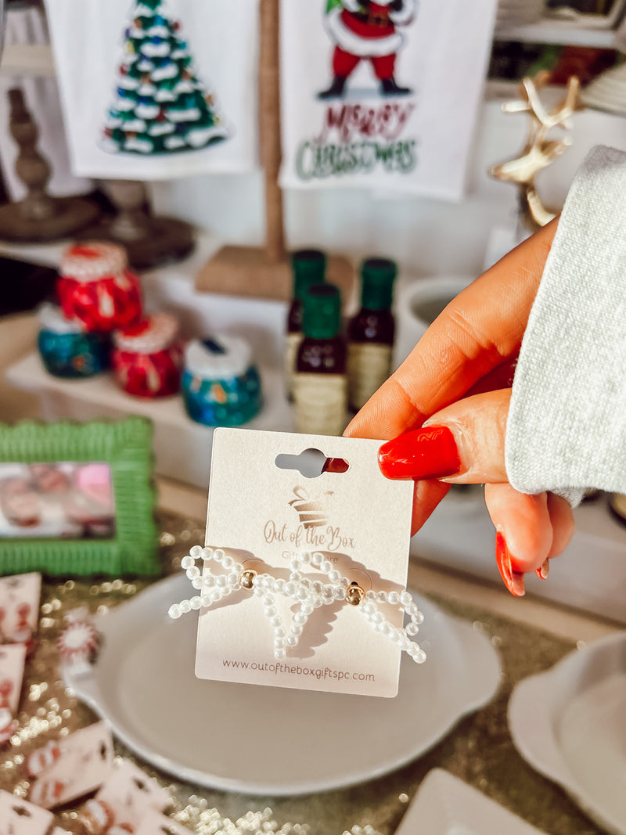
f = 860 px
width of the dark glass bottle seen at <321, 364> in scene (inches) ... 1.7
the white ceramic plate seen at <273, 714> z-depth (inches) ... 26.6
max dimension of the white ceramic plate seen at <273, 714> (inches) ... 12.9
camera depth of the dark glass bottle seen at <321, 364> (inches) ... 30.3
